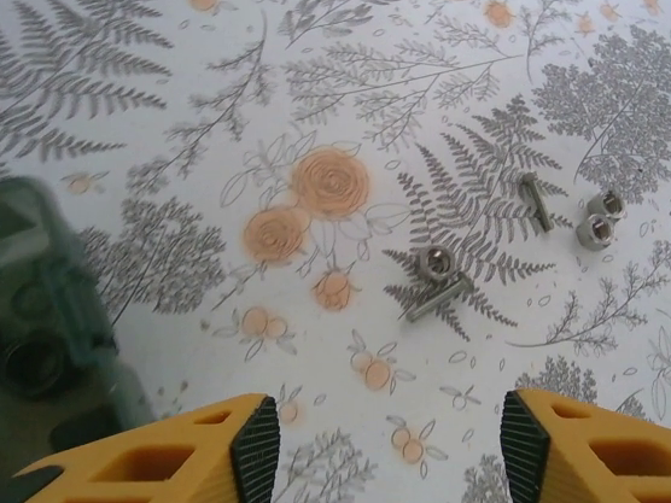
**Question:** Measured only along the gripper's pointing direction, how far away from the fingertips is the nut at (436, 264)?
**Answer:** The nut at (436, 264): 15 centimeters.

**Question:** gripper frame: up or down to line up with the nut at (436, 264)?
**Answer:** In the gripper frame, the vertical direction toward the nut at (436, 264) is down.

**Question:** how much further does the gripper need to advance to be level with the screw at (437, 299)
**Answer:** 13 centimeters ahead.

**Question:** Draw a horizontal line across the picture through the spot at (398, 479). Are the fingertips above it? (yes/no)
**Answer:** Yes.

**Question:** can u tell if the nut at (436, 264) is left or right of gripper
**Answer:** I'd say right.

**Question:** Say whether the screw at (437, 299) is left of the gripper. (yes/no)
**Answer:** No

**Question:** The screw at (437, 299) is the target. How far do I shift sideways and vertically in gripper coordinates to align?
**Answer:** Move the gripper 2 centimeters to the right and 6 centimeters down.

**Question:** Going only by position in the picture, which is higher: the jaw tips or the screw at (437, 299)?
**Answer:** In the picture, the screw at (437, 299) appears higher than the jaw tips.

